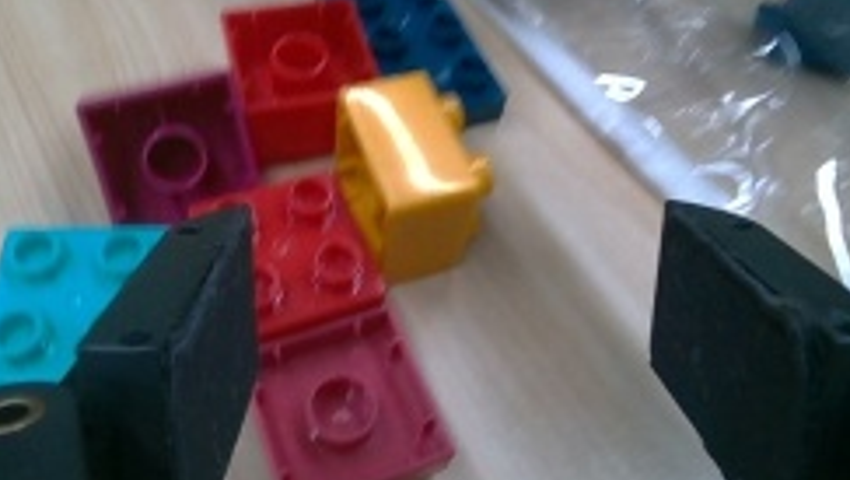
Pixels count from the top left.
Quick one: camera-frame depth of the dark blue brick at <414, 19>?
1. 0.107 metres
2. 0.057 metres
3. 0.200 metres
3
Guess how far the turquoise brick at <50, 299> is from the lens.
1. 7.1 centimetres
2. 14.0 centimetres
2
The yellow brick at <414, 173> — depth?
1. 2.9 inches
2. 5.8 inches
2
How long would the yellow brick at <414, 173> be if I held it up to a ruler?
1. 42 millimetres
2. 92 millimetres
1
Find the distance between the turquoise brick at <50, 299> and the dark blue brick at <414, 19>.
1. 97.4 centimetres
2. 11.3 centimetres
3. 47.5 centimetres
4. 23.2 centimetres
2
